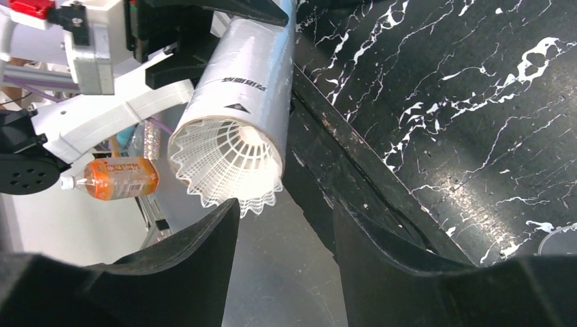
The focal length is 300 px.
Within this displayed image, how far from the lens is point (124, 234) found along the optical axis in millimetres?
2149

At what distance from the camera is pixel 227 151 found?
18.0 centimetres

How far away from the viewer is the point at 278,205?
50.8 centimetres

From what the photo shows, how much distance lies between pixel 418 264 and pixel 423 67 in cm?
33.7

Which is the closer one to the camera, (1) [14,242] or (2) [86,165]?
(2) [86,165]

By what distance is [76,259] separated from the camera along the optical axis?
1909 mm

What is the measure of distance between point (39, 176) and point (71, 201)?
2.062m

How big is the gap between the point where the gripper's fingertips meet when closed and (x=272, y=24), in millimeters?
184

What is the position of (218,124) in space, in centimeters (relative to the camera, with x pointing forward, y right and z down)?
(16.8, -4.0, -2.4)

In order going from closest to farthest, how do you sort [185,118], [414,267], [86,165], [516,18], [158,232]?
[414,267], [185,118], [516,18], [86,165], [158,232]

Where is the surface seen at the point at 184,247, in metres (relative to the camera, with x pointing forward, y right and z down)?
(0.084, -0.030, 0.023)

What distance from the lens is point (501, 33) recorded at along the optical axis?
296mm

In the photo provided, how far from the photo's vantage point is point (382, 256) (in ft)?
0.251

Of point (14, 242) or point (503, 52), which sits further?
point (14, 242)

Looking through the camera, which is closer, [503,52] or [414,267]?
[414,267]

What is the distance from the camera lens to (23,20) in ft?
0.604

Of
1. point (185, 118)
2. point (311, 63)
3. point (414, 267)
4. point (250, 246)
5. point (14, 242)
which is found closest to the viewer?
point (414, 267)

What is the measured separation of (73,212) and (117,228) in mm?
295

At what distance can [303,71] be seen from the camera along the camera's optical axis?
1.494 ft

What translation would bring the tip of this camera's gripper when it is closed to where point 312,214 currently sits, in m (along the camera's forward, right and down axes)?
(0.314, 0.039, 0.056)

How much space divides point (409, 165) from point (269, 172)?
0.249 meters

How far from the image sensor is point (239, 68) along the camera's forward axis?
18.6 cm

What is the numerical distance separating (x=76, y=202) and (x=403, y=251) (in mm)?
2496

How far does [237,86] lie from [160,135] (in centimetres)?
65.3

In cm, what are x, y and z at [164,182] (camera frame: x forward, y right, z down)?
(76.0, -32.3, 4.2)

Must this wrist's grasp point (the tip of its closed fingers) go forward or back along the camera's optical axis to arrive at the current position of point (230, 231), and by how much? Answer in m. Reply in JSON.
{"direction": "back", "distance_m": 0.022}

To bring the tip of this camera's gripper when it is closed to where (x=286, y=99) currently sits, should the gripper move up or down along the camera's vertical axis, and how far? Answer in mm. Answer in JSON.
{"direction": "up", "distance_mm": 65}
